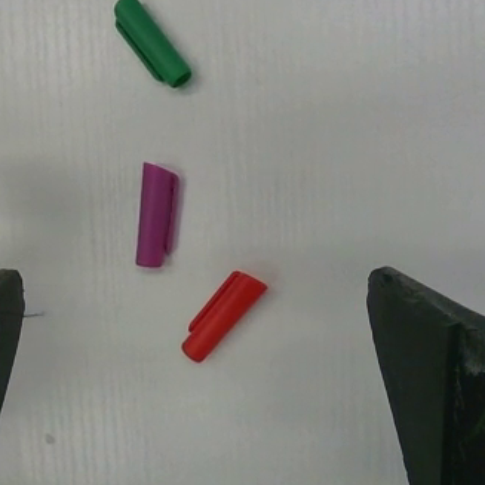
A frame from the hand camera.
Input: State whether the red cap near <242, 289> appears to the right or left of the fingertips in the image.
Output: right
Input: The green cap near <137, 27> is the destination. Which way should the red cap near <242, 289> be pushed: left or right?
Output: left
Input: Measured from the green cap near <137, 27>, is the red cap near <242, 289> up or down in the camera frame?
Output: down
